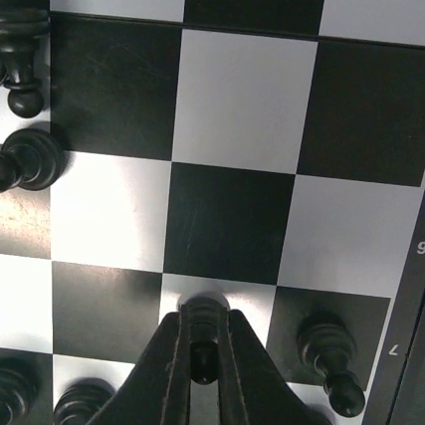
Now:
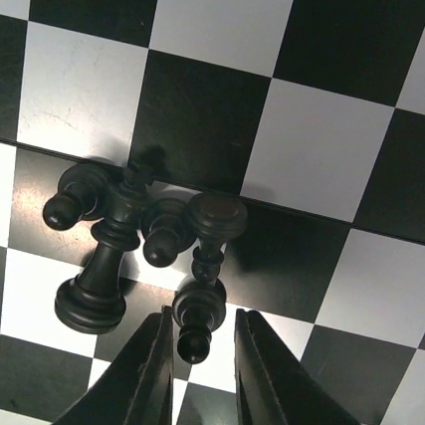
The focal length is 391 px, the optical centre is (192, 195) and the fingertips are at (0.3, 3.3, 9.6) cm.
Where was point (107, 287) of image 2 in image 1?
out of view
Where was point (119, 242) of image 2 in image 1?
out of view
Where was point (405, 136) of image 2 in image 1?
out of view
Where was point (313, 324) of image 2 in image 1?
[170, 163]
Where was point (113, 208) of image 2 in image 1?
out of view
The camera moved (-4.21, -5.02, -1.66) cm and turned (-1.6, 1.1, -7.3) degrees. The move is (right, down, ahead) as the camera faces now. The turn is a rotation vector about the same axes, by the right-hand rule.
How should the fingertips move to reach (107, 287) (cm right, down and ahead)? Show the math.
Match in image 1: out of view, so can't triangulate
Estimated depth ≈ 10.3 cm
Right of the camera = (x − centre x) × depth ÷ focal length = (107 − 192) × 10.3 ÷ 391 = -2.2 cm
Down from the camera = (y − centre y) × depth ÷ focal length = (287 − 195) × 10.3 ÷ 391 = 2.4 cm
From the fingertips = (right, down, depth) − fingertips = (-2.2, 2.4, 10.3) − (0.3, 3.3, 9.6) = (-2.5, -0.9, 0.7) cm
Between the fingers? maybe
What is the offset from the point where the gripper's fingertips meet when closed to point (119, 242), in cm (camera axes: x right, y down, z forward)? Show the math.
Match in image 1: out of view, so can't triangulate
Estimated depth ≈ 9.8 cm
Right of the camera = (x − centre x) × depth ÷ focal length = (119 − 192) × 9.8 ÷ 391 = -1.8 cm
Down from the camera = (y − centre y) × depth ÷ focal length = (242 − 195) × 9.8 ÷ 391 = 1.2 cm
From the fingertips = (right, down, depth) − fingertips = (-1.8, 1.2, 9.8) − (0.3, 3.3, 9.6) = (-2.1, -2.1, 0.2) cm
Between the fingers? no
